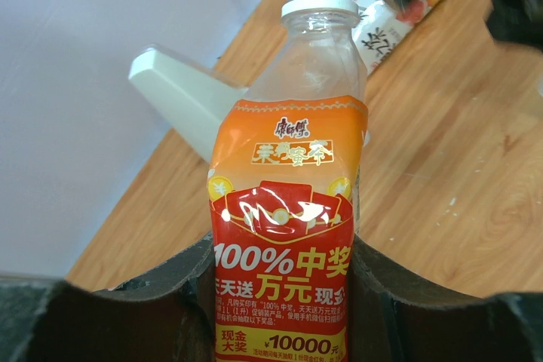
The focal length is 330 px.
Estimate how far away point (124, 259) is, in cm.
56.6
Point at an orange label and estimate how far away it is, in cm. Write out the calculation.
Position in the image: (288, 146)
Endpoints: (212, 222), (352, 233)
Size in the image = sqrt((352 - 212)**2 + (233 - 222)**2) = 140 px
Physical size ~ 4.2 cm
Depth = focal length * physical size / size in the image = 330 * 4.2 / 140 = 9.9 cm
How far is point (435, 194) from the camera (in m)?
0.33
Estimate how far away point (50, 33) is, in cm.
46.8
